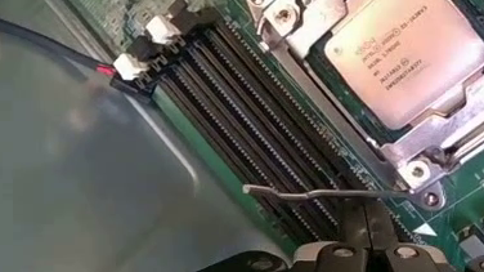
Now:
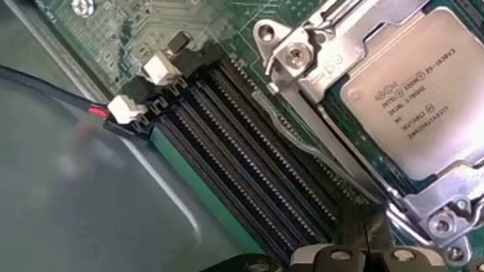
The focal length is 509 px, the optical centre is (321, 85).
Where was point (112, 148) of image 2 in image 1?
[118, 105]
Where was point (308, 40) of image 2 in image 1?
[295, 1]
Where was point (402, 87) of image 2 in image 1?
[379, 42]
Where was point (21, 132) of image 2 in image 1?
[35, 84]
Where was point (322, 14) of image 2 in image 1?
out of view
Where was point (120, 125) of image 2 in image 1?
[125, 82]
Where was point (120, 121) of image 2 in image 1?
[125, 78]
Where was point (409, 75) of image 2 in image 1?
[386, 31]
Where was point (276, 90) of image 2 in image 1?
[266, 49]
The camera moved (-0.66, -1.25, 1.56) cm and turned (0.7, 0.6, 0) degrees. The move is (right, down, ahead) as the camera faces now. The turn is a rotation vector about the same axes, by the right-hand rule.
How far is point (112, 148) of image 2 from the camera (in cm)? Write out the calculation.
Same point in image 1: (118, 105)
Lens distortion: small
Corrected for the turn = (118, 105) rotated by (-0.7, -0.6, 0) degrees = (112, 111)
Shift in y = 111 − 148 = -37 px
Pixels from centre = 111 − 85 = 26 px
Depth = (focal length × move down − pixels from centre × move ahead) / shift = (509 × (-1.25) − 26 × 1.56) / (-37) = (-636.25 − 40.56) / (-37) = -676.81 / (-37) = 18.3 cm
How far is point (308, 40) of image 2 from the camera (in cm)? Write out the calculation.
Same point in image 1: (295, 1)
Lens distortion: small
Corrected for the turn = (295, 1) rotated by (-0.7, -0.6, 0) degrees = (290, 7)
Shift in y = 7 − 40 = -33 px
Pixels from centre = 7 − 85 = -78 px
Depth = (focal length × move down − pixels from centre × move ahead) / shift = (509 × (-1.25) − (-78) × 1.56) / (-33) = (-636.25 − (-121.68)) / (-33) = -514.57 / (-33) = 15.6 cm
